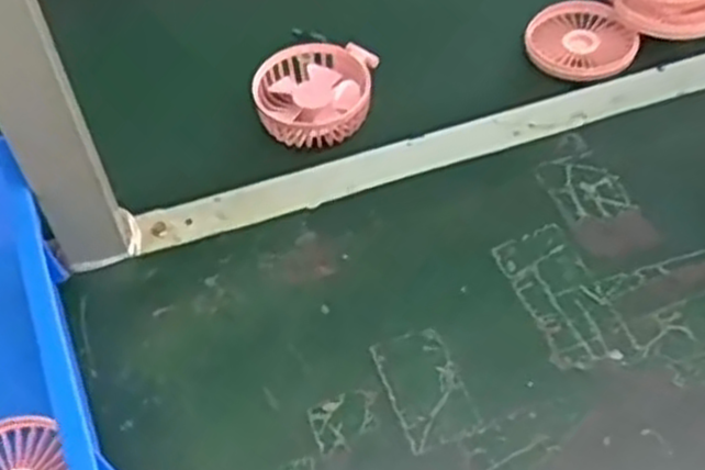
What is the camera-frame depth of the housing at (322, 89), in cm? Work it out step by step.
Edge pixels: (251, 95), (372, 95)
Real size across the line of sight ≈ 9.4 cm
Size in pixels = 372 - 251 = 121 px
Focal length ≈ 830 px
Depth = focal length · real size / size in pixels = 830 · 9.4 / 121 = 64.5 cm
